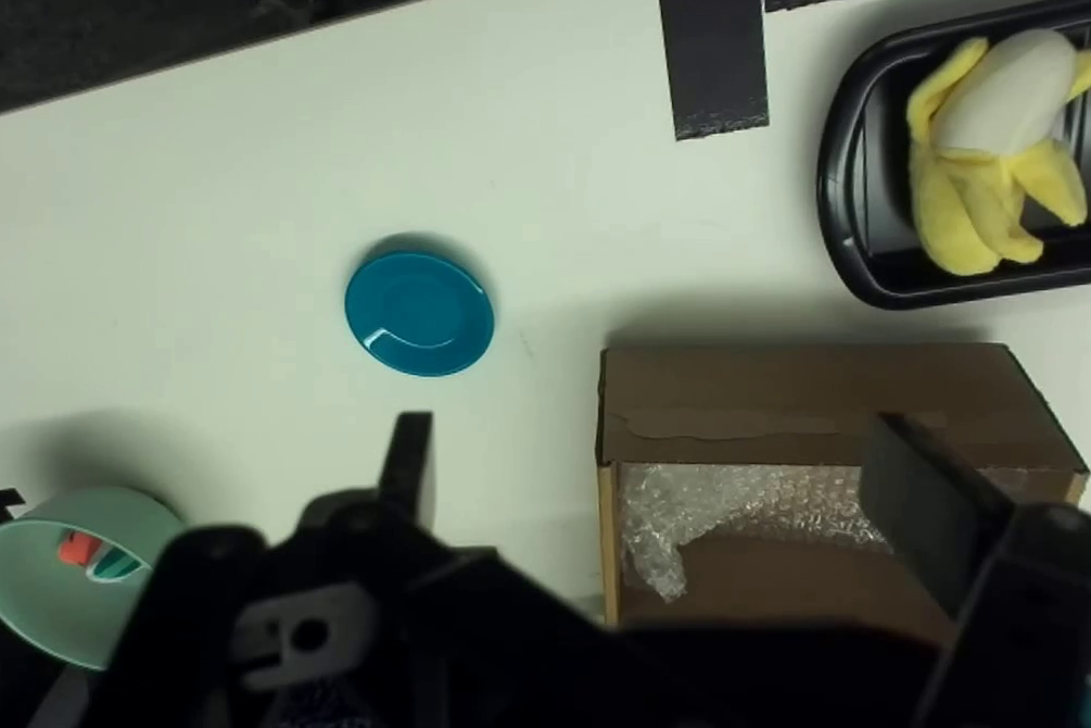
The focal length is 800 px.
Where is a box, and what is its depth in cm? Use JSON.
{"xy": [802, 387], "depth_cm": 45.5}
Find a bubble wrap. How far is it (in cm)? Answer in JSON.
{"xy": [711, 501], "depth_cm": 49.7}
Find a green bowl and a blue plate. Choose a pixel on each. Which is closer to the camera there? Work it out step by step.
Green bowl: at (33, 592), depth ~ 64.1 cm
Blue plate: at (421, 309), depth ~ 52.2 cm
Comparison: 52.2 < 64.1
Closer: blue plate
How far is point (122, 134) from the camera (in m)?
0.487
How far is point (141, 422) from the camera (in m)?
0.613
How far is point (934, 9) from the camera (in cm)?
39.3
